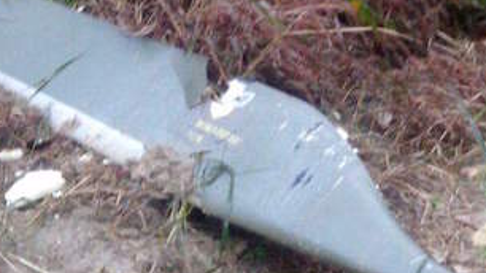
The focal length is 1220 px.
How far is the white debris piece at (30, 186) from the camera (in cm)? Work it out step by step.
Edges: (3, 197), (63, 177)
Actual span ≈ 12.7 cm
Apparent span = √((63 − 3)² + (197 − 177)²) = 63 px
Distance = focal length × actual span ÷ apparent span = 1220 × 12.7 ÷ 63 = 245.9 cm
